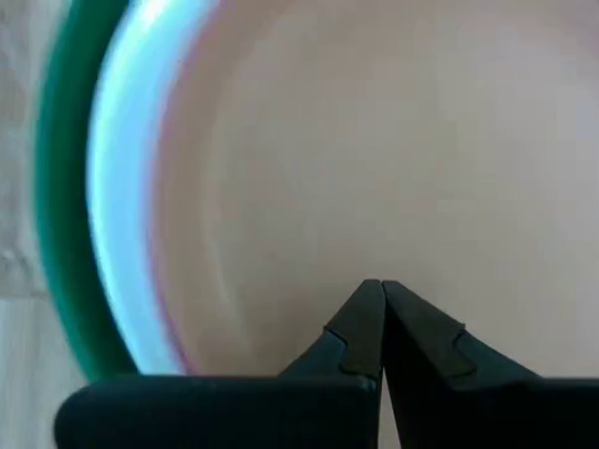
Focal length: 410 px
Now determine: the spot at x=53, y=326 or the spot at x=342, y=407, which is farther from the camera?
Answer: spot at x=53, y=326
What is the Euclidean distance between the spot at x=53, y=326 and the spot at x=366, y=334? Give it in cm.
Answer: 12.2
What is the depth value of the spot at x=9, y=211? Give it in cm.
Answer: 15.0
Taking depth into account, what's the distance between the spot at x=66, y=419 and the spot at x=9, y=211? Give it in cm.
Answer: 14.0
Need the farther of the spot at x=263, y=383 and the spot at x=16, y=230 from the camera.
Answer: spot at x=16, y=230
How far from the camera would you say the spot at x=66, y=419 is? Give it in cm.
Answer: 3.7
Find the distance between the spot at x=366, y=334 and the camera. Give it in cm.
Answer: 7.1
